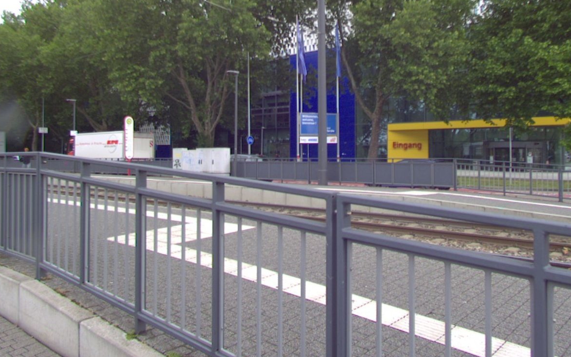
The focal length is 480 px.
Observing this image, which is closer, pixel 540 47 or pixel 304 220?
pixel 304 220

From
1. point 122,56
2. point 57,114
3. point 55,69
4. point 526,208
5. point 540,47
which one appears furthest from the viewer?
point 57,114

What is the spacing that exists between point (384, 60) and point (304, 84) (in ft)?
20.9

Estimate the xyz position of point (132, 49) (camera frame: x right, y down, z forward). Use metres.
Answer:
(-11.67, -9.55, 36.40)

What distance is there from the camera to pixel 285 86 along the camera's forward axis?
4186 centimetres

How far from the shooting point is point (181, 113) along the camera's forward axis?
159ft

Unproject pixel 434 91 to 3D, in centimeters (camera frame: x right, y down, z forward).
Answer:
(915, -519, 2936)

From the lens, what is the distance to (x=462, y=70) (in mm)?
33866

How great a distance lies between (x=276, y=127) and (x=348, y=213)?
58014 mm

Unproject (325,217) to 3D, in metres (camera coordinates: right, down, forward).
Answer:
(1.01, 0.95, 12.40)

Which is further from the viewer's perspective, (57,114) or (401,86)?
(57,114)

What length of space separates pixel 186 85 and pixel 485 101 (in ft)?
81.2

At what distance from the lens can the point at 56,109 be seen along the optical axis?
58217 mm

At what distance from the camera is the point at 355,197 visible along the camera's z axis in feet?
42.9

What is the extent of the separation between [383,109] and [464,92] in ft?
21.7

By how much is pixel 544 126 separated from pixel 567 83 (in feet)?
80.7

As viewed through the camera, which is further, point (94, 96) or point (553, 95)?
point (94, 96)

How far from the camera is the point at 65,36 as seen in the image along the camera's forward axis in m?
46.0

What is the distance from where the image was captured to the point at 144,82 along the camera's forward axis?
3562 cm

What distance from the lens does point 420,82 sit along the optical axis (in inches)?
1177

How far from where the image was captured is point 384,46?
3235 cm

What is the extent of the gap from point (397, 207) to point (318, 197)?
8.23 ft

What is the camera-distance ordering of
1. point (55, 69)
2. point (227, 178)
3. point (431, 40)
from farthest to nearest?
point (55, 69) > point (431, 40) > point (227, 178)
